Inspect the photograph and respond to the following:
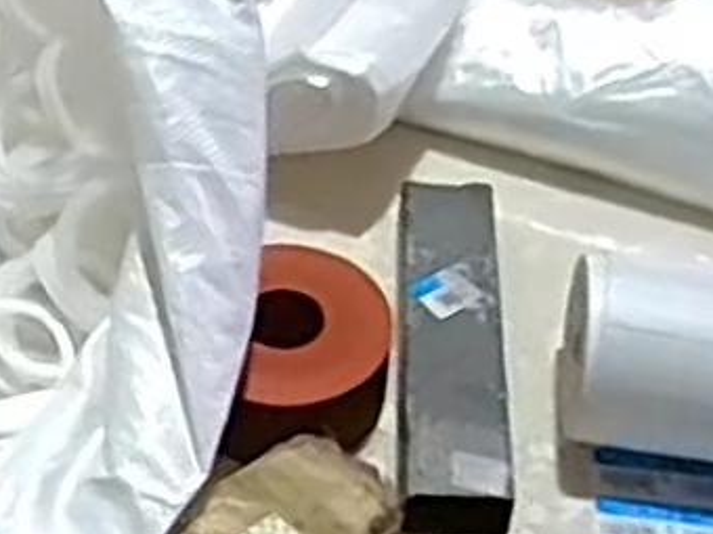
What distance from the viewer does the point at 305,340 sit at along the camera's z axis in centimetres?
62.2

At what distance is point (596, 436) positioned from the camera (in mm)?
612

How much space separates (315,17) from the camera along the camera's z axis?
71.2cm

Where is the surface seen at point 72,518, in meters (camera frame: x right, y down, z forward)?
(-0.111, 0.098, 0.531)

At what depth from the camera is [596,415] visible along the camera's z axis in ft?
1.99

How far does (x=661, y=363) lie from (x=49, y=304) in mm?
266

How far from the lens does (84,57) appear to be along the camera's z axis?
624 mm

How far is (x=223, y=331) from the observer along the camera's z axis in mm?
552

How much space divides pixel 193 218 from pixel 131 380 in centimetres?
7.0

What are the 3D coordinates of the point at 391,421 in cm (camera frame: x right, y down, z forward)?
(1.5, 7.2, 63.6)

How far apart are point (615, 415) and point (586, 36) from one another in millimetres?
237

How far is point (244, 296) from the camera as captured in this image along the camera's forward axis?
561 millimetres

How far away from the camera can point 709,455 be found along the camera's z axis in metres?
0.60

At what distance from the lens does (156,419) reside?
0.54 m

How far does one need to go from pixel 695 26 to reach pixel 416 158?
6.47 inches

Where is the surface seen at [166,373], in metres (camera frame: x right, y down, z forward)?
(-0.076, 0.043, 0.543)
